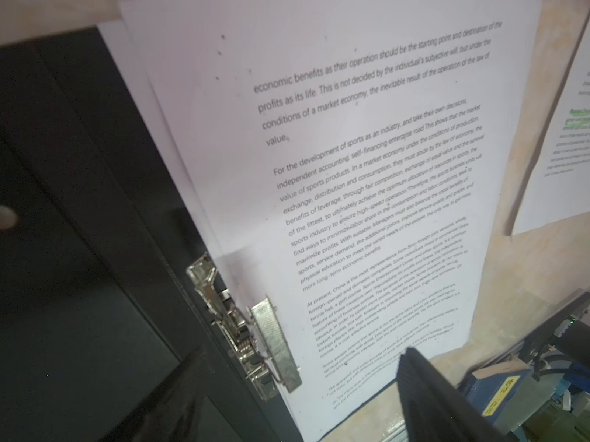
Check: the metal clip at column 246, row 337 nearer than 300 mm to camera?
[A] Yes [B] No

A

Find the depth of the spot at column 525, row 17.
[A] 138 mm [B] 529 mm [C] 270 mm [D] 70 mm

A

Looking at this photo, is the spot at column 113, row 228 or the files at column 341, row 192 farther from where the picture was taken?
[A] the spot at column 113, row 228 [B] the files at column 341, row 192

B

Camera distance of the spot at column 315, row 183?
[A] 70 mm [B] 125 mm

B

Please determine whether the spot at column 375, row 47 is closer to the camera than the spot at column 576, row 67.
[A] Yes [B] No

A

